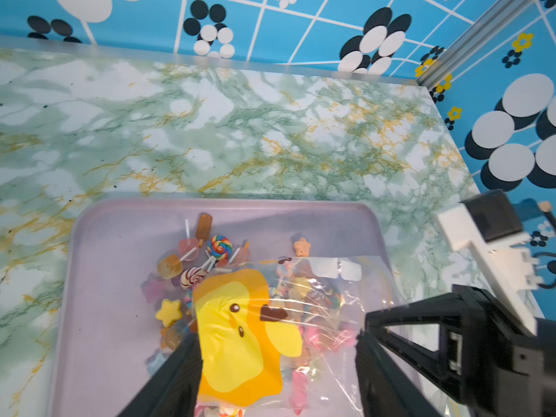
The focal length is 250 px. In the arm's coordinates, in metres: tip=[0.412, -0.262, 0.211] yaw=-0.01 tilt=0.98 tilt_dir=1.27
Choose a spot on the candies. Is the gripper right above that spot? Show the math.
Candies: pixel (219, 245)
Going straight down, the gripper lands at: (218, 339)
Gap right in the picture: about 0.008 m
Gap up in the picture: about 0.091 m
Picture right, in the arm's axes = (cos(yaw), sin(yaw)) = (cos(-0.01), sin(-0.01)) = (1.000, -0.010)
Picture up, in the arm's axes = (-sin(yaw), cos(yaw)) = (0.010, 1.000)
Move = gap right * picture right + gap up * picture up = 0.008 * (1.000, -0.010) + 0.091 * (0.010, 1.000) = (0.009, 0.091) m
Goal = tip + move = (0.412, -0.262) + (0.009, 0.091) = (0.421, -0.171) m
Distance to move = sqrt(0.009^2 + 0.091^2) = 0.091 m
Lined up (within 0.02 m)? 0.091 >= 0.02, so no
